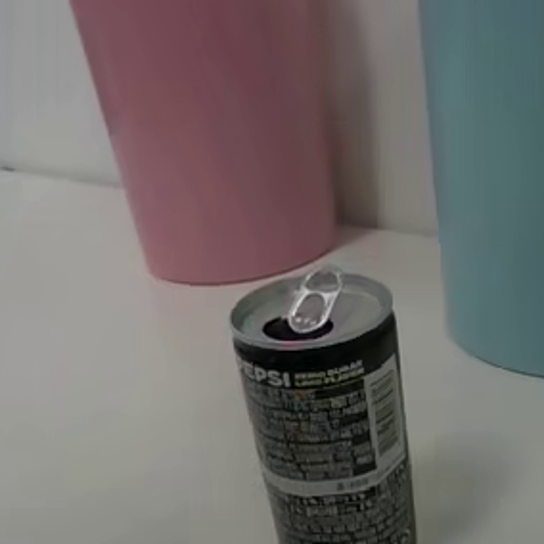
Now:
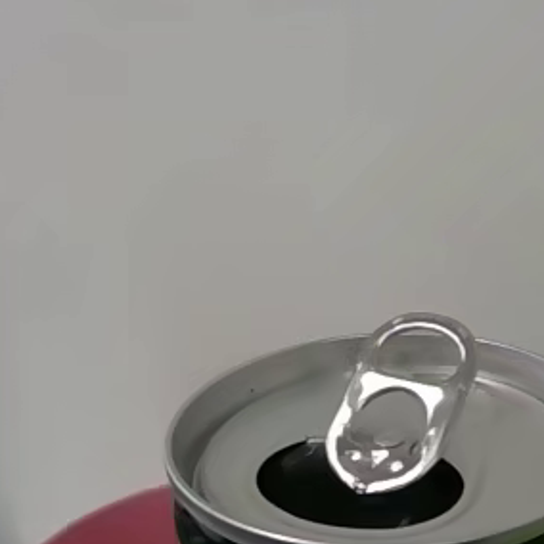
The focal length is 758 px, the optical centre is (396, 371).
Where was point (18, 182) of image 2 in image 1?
out of view
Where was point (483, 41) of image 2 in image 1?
out of view
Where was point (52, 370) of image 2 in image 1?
out of view
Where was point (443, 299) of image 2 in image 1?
out of view
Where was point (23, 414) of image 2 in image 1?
out of view
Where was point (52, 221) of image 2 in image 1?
out of view
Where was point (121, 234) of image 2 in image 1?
out of view
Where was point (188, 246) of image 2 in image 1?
out of view
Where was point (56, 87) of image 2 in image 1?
out of view
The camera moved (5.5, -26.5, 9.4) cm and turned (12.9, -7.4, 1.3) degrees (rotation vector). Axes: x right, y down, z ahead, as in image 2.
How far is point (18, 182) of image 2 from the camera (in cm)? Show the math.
In image 1: out of view, so can't triangulate
Estimated depth ≈ 58.3 cm
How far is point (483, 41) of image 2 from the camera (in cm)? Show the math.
In image 1: out of view, so can't triangulate
Estimated depth ≈ 29.8 cm
